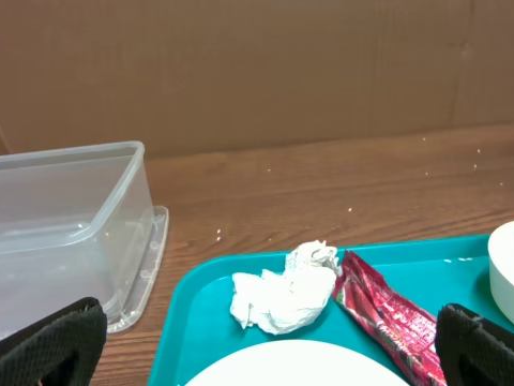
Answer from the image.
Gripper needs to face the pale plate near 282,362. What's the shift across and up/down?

0.007m to the right / 0.139m down.

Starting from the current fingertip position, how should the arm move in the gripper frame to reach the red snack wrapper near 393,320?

0.091m to the right / 0.126m down / 0.121m forward.

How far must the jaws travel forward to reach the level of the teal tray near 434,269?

0.191m.

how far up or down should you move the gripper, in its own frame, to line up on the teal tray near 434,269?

0.135m down.

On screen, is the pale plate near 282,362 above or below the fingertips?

Below.

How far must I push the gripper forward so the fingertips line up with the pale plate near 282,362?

0.094m.

